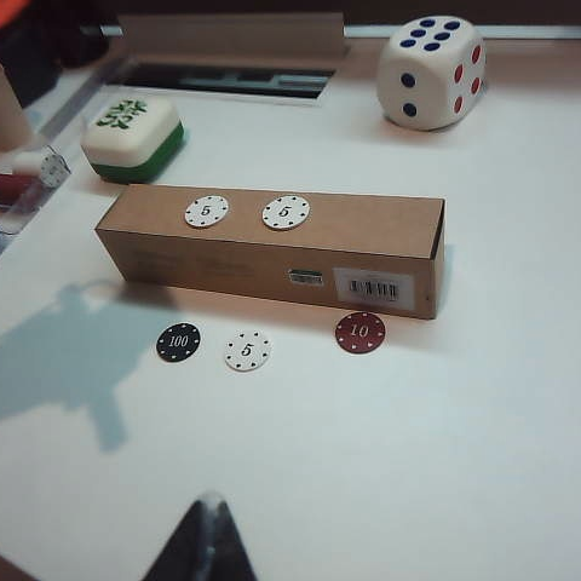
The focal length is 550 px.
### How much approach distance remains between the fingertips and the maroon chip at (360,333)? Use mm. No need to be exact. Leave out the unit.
287

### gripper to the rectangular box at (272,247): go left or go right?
right

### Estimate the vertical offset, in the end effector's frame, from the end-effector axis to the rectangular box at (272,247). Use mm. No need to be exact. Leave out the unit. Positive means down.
113

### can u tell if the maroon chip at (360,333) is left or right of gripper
right

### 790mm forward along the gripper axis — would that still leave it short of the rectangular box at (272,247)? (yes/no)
No.

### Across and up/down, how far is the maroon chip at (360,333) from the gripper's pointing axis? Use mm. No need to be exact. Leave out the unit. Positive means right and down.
80, 172

